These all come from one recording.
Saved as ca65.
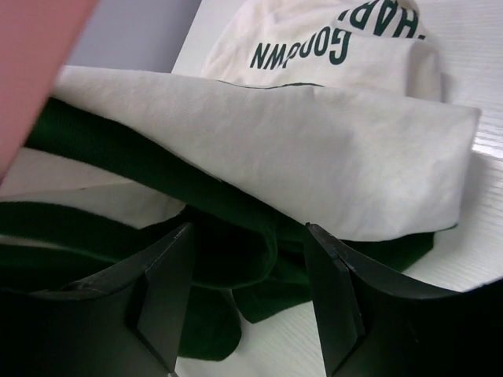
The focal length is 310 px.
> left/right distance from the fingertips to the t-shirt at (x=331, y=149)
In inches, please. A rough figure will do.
right by 2
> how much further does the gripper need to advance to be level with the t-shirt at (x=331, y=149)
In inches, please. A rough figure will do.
2
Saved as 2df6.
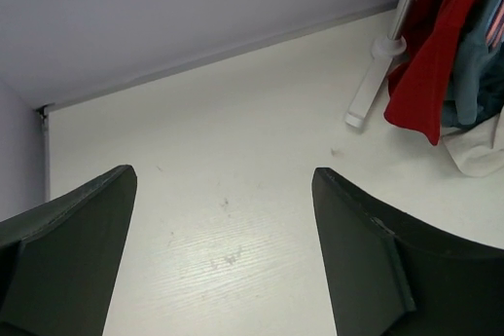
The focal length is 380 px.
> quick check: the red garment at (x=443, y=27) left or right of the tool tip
right
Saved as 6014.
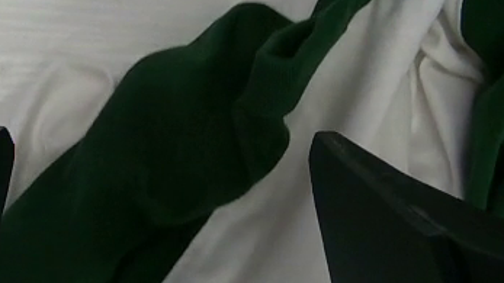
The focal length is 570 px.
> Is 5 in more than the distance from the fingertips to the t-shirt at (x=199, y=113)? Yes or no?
yes
